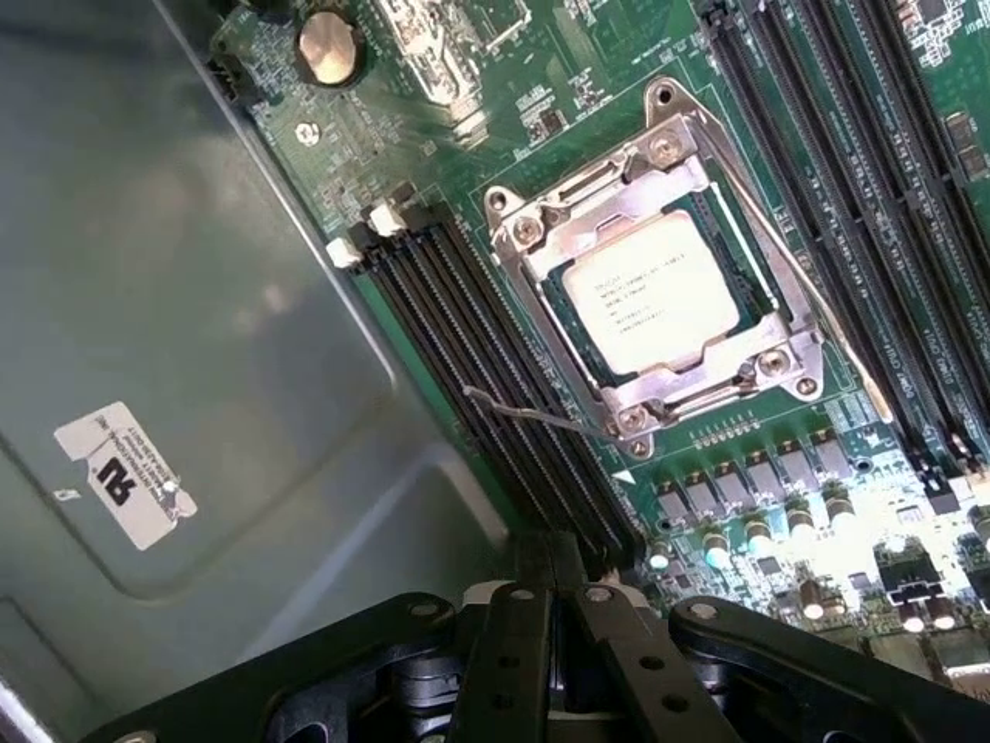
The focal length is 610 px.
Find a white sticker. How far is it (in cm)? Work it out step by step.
Location: (129, 475)
Endpoints: (87, 417), (169, 531)
Size in the image = √((169 − 87)² + (531 − 417)²) = 140 px
Physical size ≈ 3.0 cm
Distance = focal length × physical size / size in the image = 610 × 3.0 / 140 = 13.1 cm
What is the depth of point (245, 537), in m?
0.147
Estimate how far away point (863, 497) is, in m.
0.190
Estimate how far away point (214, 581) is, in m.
0.136
